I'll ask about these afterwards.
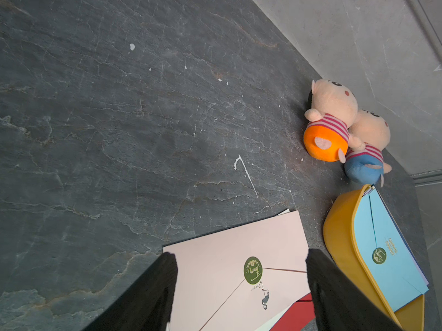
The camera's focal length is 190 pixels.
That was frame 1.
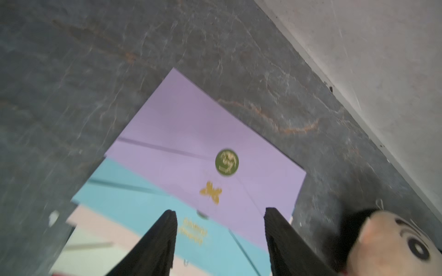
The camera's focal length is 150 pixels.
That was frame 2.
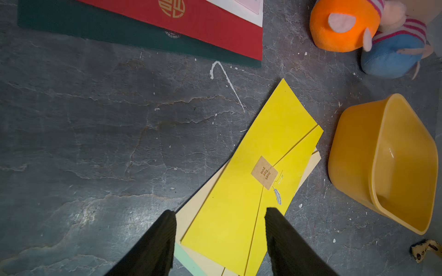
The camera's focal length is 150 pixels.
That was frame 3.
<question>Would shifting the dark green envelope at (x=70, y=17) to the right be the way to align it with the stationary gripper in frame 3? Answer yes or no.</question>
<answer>yes</answer>
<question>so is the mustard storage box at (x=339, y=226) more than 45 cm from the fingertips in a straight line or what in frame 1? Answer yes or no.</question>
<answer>no</answer>
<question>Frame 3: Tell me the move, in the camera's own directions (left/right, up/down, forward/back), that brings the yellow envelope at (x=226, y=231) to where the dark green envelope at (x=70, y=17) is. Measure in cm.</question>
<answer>13.0 cm left, then 19.6 cm up, then 5.7 cm back</answer>
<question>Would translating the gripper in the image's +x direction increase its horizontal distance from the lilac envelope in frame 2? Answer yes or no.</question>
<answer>yes</answer>
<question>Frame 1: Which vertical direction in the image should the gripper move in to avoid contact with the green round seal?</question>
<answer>up</answer>
